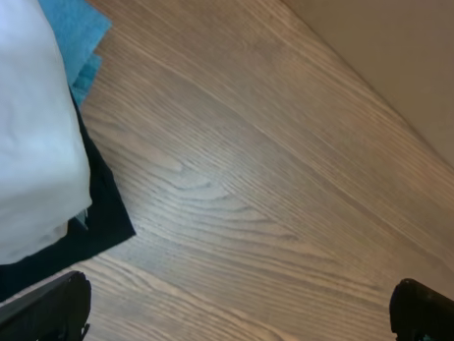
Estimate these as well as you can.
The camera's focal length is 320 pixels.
the black garment at (0, 280) fingertip range: 26.8 centimetres.
the white garment at (9, 166) sideways distance from gripper: 14.3 centimetres left.
forward fingertip travel left to the white garment at (9, 166): 10.6 centimetres.
